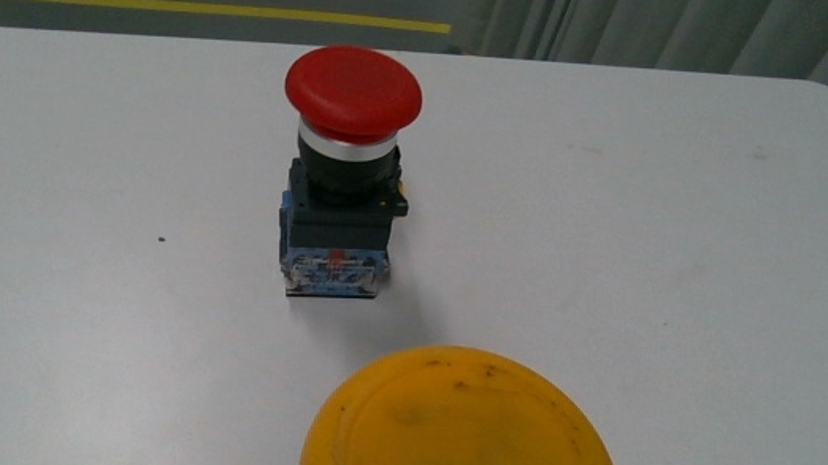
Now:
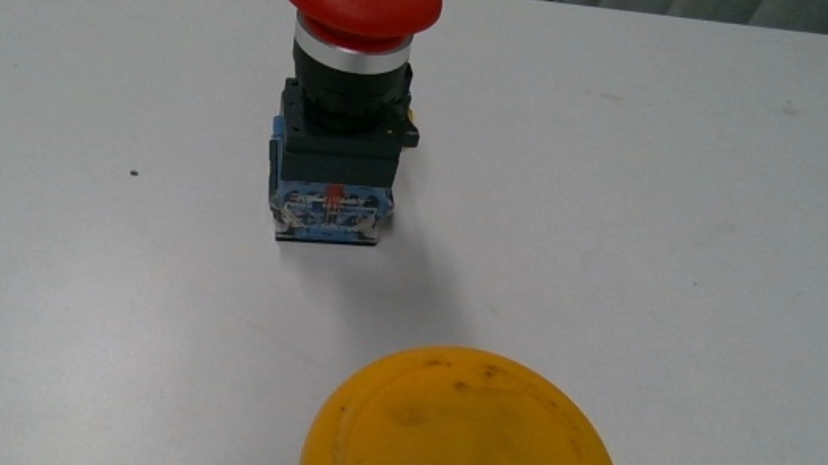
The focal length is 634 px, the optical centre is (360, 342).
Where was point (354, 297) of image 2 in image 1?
[356, 345]
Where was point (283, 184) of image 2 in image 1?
[291, 250]
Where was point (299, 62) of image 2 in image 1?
[302, 149]
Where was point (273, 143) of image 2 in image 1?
[282, 212]
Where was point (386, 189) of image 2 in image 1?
[381, 251]
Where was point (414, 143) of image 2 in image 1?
[404, 213]
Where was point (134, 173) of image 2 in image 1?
[161, 239]
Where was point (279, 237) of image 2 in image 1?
[289, 293]
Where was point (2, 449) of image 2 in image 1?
out of view
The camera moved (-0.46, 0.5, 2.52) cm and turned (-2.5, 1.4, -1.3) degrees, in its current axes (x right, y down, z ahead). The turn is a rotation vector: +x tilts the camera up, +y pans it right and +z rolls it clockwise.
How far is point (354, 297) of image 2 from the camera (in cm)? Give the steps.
Match in image 1: (356, 345)
Lens distortion: small
Corrected for the turn = (356, 345) rotated by (2.5, -1.4, 1.3) degrees = (341, 317)
Disparity in y = 317 - 297 = 20 px
Pixels from centre = 317 - 342 = -25 px
Depth = (focal length * move down - pixels from centre * move ahead) / disparity = (634 * 0.5 - (-25) * 2.52) / 20 = (317 - (-63)) / 20 = 380 / 20 = 19.0 cm
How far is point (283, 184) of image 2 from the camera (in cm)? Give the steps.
Match in image 1: (291, 250)
Lens distortion: small
Corrected for the turn = (291, 250) rotated by (2.5, -1.4, 1.3) degrees = (277, 220)
Disparity in y = 220 - 184 = 36 px
Pixels from centre = 220 - 342 = -122 px
Depth = (focal length * move down - pixels from centre * move ahead) / disparity = (634 * 0.5 - (-122) * 2.52) / 36 = (317 - (-307.44)) / 36 = 624.44 / 36 = 17.3 cm
